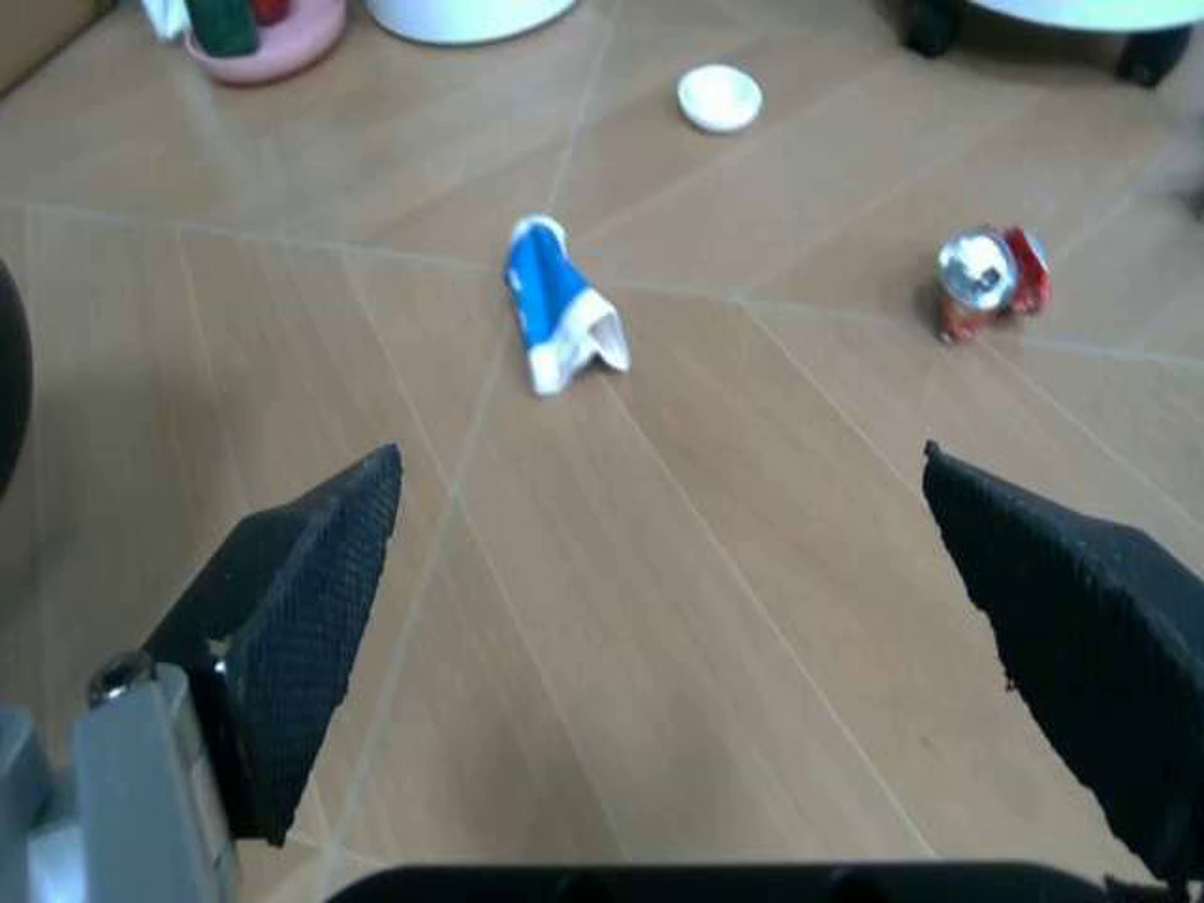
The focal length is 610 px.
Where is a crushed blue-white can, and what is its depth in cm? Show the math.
Location: (561, 324)
Opposite edges: (514, 314), (595, 289)
Apparent span = √((595 - 514)² + (314 - 289)²) = 85 px
Real span ≈ 6.6 cm
Depth = focal length × real span / apparent span = 610 × 6.6 / 85 = 47.4 cm
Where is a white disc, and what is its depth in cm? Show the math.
Location: (719, 93)
Opposite edges: (678, 98), (762, 98)
Apparent span = 762 - 678 = 84 px
Real span ≈ 9.4 cm
Depth = focal length × real span / apparent span = 610 × 9.4 / 84 = 68.3 cm
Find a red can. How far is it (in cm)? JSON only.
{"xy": [988, 281], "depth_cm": 47.1}
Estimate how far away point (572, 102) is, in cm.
72.1
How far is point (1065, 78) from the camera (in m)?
0.695
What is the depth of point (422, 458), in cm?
48.2
